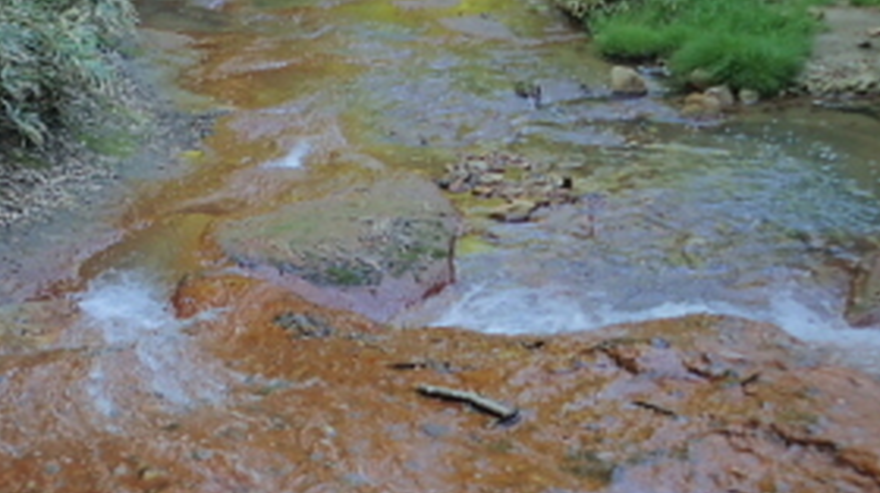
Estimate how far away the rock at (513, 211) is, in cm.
491.0
